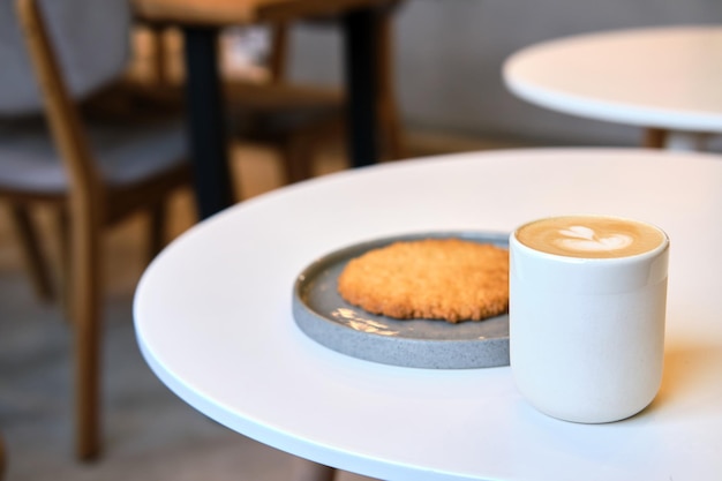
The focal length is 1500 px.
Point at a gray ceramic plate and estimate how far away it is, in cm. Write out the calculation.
Pixel: (390, 331)
Edge pixels: (293, 297), (508, 343)
Size in pixels = sqrt((508 - 293)^2 + (343 - 297)^2) = 220 px
True size: about 12.7 cm
Depth = focal length * true size / size in pixels = 1500 * 12.7 / 220 = 86.6 cm
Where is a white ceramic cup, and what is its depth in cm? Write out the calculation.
Pixel: (588, 315)
Edge pixels: (586, 216), (588, 421)
Size in pixels = sqrt((588 - 586)^2 + (421 - 216)^2) = 205 px
True size: about 10.8 cm
Depth = focal length * true size / size in pixels = 1500 * 10.8 / 205 = 79.0 cm
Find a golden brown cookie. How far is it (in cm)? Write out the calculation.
Pixel: (429, 280)
Edge pixels: (338, 280), (508, 279)
Size in pixels = sqrt((508 - 338)^2 + (280 - 279)^2) = 170 px
True size: about 10.2 cm
Depth = focal length * true size / size in pixels = 1500 * 10.2 / 170 = 90.0 cm
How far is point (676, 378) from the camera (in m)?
0.832
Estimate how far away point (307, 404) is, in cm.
83.1
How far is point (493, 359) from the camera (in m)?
0.849
